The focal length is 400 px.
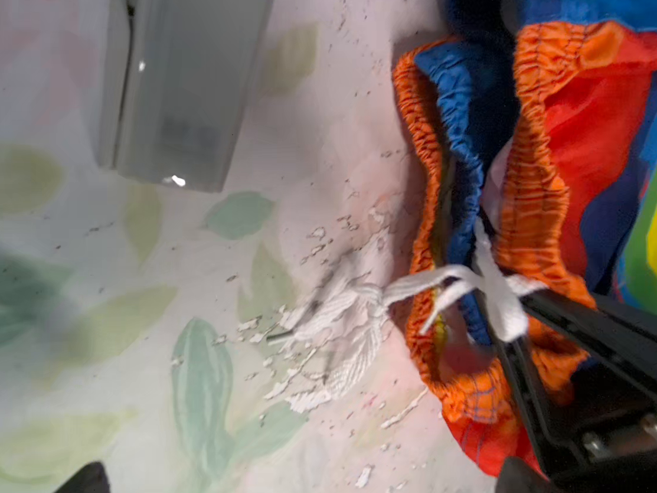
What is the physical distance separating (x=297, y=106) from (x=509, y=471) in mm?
119

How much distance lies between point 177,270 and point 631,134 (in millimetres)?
191

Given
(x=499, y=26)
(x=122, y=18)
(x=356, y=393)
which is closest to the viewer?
(x=122, y=18)

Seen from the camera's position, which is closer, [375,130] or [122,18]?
[122,18]

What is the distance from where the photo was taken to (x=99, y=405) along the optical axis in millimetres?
123

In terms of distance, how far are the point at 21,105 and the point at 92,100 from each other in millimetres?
16

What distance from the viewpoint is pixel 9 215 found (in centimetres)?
9.7

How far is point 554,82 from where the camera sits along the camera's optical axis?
5.62 inches

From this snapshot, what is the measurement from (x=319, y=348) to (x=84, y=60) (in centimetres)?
13.1

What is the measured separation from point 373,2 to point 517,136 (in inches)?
2.83

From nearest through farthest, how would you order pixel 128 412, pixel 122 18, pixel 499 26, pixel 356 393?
pixel 122 18, pixel 128 412, pixel 499 26, pixel 356 393

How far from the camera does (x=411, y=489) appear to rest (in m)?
0.256

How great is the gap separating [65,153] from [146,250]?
34mm

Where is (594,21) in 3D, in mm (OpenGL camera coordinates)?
(92, 73, -144)

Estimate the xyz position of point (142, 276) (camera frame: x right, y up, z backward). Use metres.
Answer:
(-0.060, -0.009, -0.123)

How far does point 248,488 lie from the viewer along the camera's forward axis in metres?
0.170

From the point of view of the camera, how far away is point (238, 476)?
0.544 feet

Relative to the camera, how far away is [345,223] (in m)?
0.170

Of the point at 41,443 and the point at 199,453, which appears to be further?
the point at 199,453

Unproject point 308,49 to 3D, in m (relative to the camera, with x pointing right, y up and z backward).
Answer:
(-0.008, 0.066, -0.141)

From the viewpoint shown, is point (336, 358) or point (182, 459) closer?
point (182, 459)

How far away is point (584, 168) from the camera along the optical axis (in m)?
0.169

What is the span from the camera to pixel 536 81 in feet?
0.456
